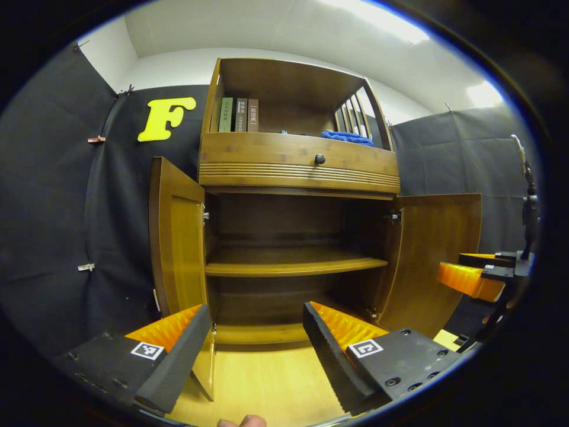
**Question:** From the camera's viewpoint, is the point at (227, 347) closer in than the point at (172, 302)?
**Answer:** Nope

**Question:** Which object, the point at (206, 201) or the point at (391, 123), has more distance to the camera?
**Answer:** The point at (391, 123)

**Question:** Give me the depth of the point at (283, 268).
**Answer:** 48.8 centimetres

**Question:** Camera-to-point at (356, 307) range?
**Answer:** 64.8 centimetres

